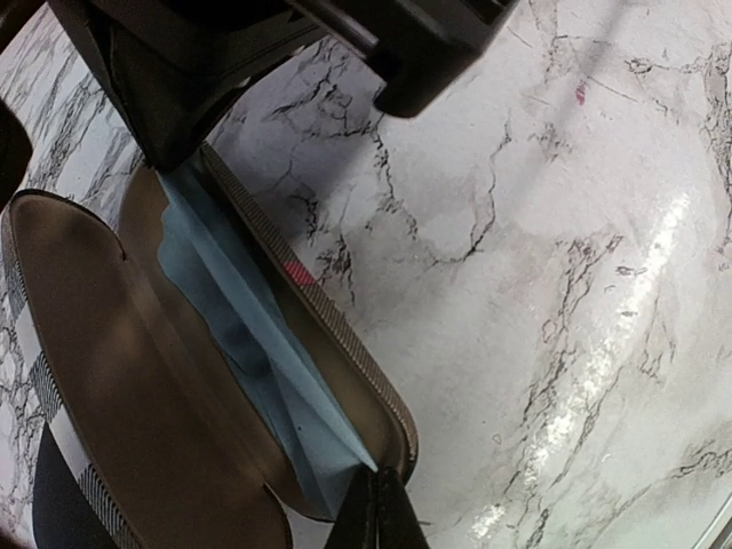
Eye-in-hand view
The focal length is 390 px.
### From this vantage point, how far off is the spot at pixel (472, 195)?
0.130m

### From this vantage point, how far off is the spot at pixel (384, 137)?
0.138m

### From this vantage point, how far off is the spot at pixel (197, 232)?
0.111m

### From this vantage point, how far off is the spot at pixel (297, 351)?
0.109m

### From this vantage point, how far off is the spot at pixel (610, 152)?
0.120m

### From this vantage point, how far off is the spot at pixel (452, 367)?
0.126m

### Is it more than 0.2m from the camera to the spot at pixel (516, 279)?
No

